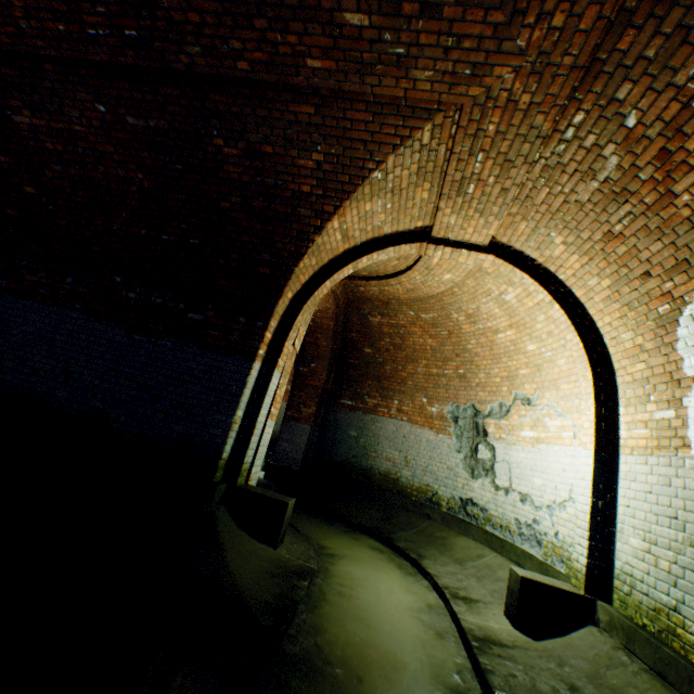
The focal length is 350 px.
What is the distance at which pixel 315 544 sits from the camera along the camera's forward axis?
488 centimetres

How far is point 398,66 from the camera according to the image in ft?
9.73

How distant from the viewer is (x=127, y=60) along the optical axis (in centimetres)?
361

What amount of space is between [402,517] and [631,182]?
6.79 metres

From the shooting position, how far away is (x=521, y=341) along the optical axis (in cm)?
617

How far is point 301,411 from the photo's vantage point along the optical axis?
28.6 feet

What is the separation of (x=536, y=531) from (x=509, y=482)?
0.99 m

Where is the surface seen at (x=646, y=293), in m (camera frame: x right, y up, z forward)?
(3.12, 0.56, 3.61)

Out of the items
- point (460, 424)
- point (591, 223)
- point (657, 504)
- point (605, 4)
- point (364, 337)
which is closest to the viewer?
point (605, 4)

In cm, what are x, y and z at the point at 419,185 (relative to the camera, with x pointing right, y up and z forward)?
(89, 199, 429)

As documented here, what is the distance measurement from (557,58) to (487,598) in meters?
5.73

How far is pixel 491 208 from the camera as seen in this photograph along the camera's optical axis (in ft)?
14.0

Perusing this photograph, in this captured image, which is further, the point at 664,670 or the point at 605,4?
the point at 664,670

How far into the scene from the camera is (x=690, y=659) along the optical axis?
8.96 ft

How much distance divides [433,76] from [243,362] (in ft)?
12.1

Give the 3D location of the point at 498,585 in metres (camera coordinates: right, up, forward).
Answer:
(2.10, -3.31, 4.83)

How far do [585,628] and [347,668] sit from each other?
8.69ft

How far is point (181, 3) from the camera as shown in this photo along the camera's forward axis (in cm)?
294

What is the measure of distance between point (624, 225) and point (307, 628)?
16.0 ft

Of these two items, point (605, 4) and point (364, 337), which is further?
point (364, 337)

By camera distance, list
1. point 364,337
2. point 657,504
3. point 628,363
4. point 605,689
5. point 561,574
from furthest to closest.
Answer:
1. point 364,337
2. point 561,574
3. point 628,363
4. point 657,504
5. point 605,689

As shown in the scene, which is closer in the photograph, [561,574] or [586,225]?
[586,225]

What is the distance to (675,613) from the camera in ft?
9.64
